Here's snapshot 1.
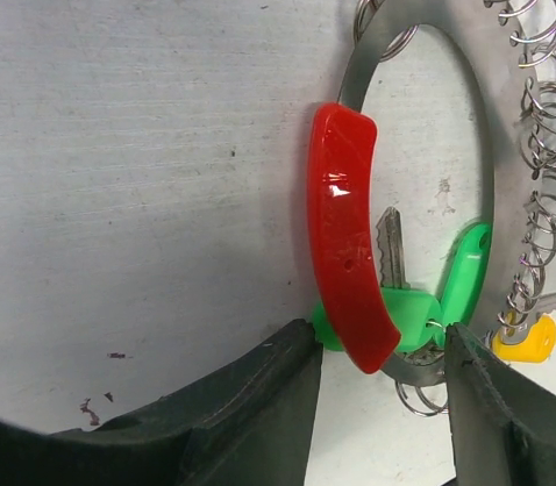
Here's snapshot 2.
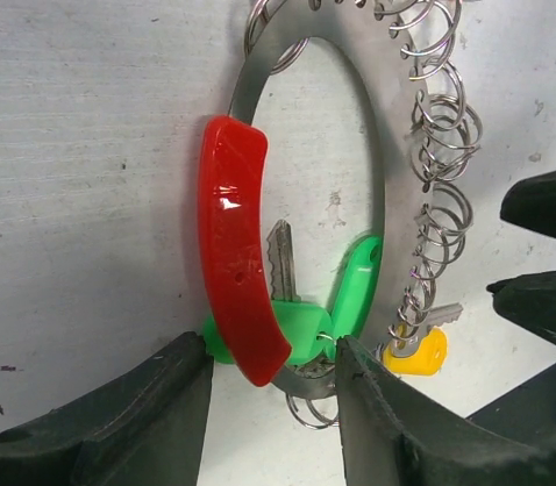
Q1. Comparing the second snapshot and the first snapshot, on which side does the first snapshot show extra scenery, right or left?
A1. left

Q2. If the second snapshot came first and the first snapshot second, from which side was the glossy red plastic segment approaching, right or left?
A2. left

